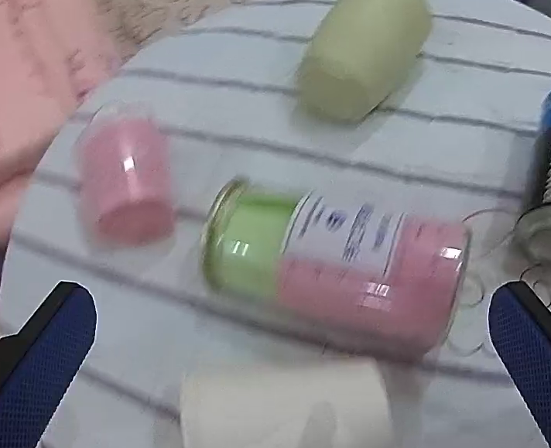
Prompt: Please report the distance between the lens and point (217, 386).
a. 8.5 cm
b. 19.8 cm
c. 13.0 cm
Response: b

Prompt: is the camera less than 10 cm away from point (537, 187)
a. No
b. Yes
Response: a

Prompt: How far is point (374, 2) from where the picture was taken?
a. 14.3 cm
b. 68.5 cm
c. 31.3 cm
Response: c

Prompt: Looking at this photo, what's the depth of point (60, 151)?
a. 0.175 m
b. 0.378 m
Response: b

